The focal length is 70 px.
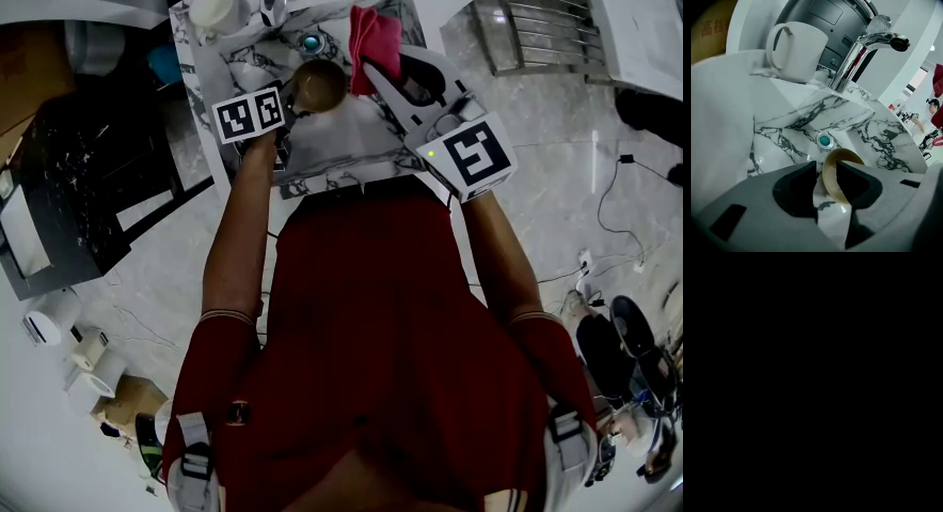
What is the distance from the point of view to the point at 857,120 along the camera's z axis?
10.02 inches

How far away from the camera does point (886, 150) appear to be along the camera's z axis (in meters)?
0.19

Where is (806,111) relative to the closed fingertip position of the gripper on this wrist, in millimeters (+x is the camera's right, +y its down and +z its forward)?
(-49, -86, 72)

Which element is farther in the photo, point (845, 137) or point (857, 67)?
point (845, 137)

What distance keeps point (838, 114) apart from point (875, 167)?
258mm

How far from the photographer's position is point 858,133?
320mm

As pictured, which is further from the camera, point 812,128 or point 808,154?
point 812,128

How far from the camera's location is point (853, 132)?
1.028ft

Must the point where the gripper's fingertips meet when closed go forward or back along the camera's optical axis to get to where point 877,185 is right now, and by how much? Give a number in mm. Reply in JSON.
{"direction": "back", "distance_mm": 75}

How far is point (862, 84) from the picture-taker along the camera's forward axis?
16.57 inches

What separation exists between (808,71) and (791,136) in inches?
6.33

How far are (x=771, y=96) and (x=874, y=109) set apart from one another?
0.35 m

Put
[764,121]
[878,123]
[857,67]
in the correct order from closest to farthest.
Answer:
[857,67] < [764,121] < [878,123]

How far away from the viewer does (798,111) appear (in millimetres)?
176

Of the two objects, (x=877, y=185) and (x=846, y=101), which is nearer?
(x=877, y=185)

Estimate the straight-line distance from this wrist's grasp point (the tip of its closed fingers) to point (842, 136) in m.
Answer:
0.18

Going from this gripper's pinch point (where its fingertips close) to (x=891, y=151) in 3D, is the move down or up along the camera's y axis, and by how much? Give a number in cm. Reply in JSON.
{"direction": "down", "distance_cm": 4.0}

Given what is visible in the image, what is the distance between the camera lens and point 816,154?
194 mm

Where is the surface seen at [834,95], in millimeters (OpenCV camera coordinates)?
(37, -69, 158)

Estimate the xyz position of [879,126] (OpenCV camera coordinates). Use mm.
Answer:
(240, 2, 227)

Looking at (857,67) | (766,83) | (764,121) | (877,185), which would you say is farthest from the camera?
(764,121)

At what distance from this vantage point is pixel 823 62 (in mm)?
363

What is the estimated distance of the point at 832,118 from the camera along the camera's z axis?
21.8 centimetres

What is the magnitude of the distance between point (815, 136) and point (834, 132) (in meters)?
0.08

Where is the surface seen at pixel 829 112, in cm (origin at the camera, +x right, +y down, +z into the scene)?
(3.4, -3.7, 19.7)

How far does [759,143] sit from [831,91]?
0.21 metres

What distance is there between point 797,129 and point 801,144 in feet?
0.16
